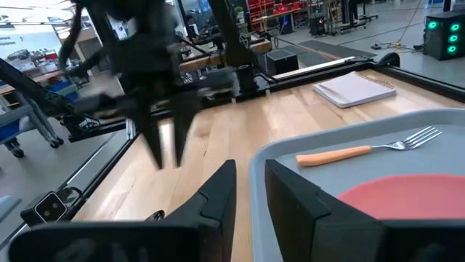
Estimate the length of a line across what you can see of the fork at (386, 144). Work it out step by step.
True size ≈ 21.3 cm
Endpoints: (299, 164), (441, 133)
Apparent size = √((441 - 299)² + (164 - 133)²) = 145 px
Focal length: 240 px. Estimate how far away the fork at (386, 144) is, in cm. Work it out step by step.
Depth = focal length · true size / apparent size = 240 · 21.3 / 145 = 35.3 cm
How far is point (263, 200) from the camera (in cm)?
30.6
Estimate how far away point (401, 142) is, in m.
0.35
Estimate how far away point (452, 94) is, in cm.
43.9
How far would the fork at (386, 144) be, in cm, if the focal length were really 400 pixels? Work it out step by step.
Depth = focal length · true size / apparent size = 400 · 21.3 / 145 = 58.8 cm
